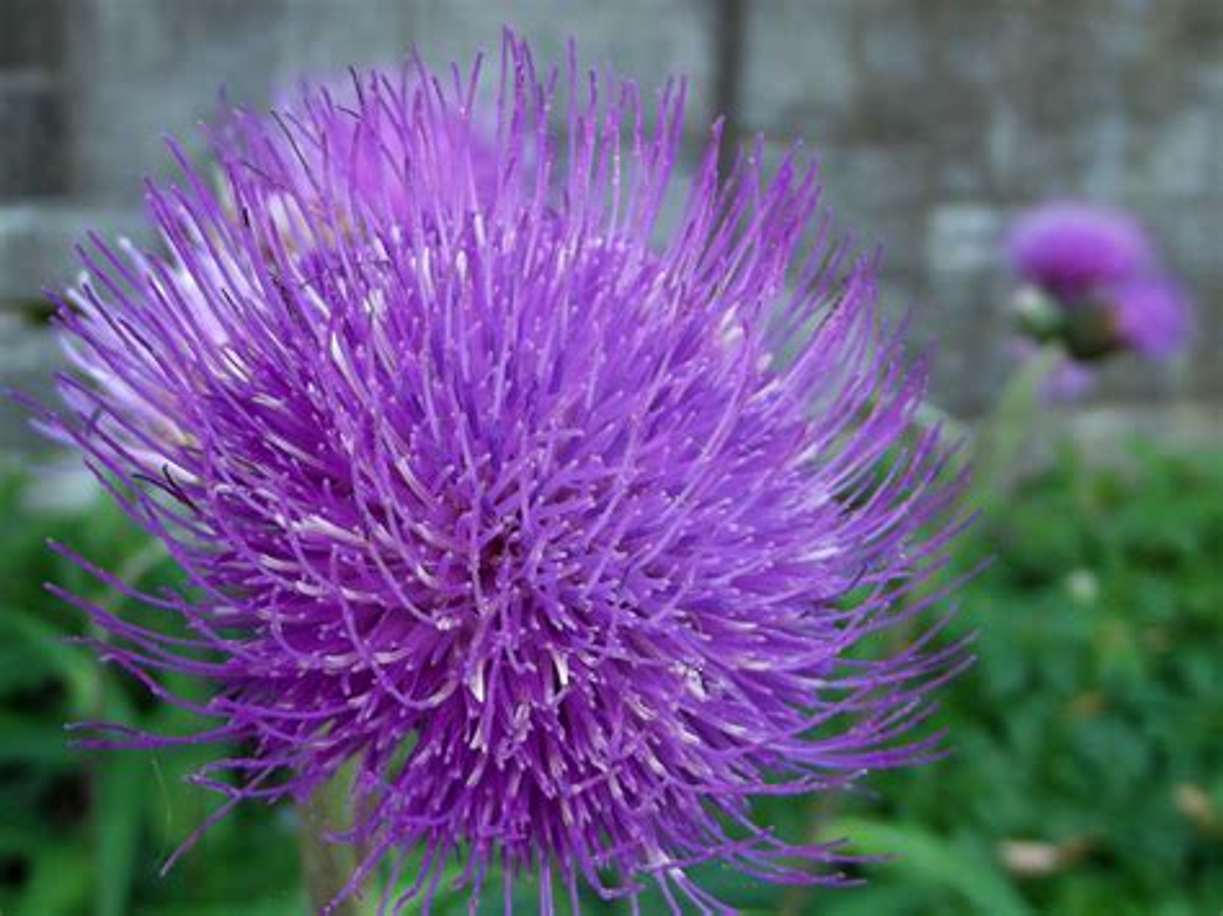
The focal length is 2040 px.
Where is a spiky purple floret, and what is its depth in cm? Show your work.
Position in the image: (1077, 248)
Edges: (1007, 248), (1152, 246)
Span in pixels = sqrt((1152 - 1007)**2 + (248 - 246)**2) = 145 px
True span ~ 3.2 cm
Distance = focal length * true span / span in pixels = 2040 * 3.2 / 145 = 45.0 cm
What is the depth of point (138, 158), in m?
0.444
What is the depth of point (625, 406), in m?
0.239
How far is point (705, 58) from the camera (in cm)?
51.1
